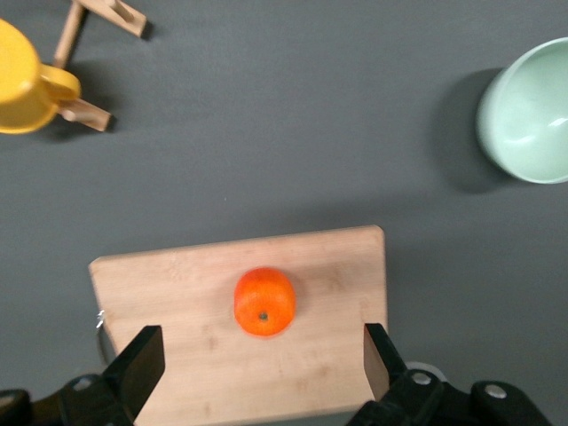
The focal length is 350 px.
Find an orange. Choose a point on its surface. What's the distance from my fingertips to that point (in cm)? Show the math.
Where the fingertips would meet: pixel (265, 346), depth: about 16.4 cm
Orange: pixel (264, 296), depth: about 34.8 cm
Ahead = object depth - fingertip depth = 34.8 - 16.4 = 18.4 cm
Right of the fingertips: about -1.2 cm
Down from the fingertips: about 1.9 cm
Straight-line distance = sqrt(ahead^2 + right^2 + down^2) = sqrt(18.4^2 + (-1.2)^2 + 1.9^2) = 18.5 cm
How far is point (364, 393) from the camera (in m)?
0.447
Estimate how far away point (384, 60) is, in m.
0.361
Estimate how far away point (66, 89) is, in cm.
29.7
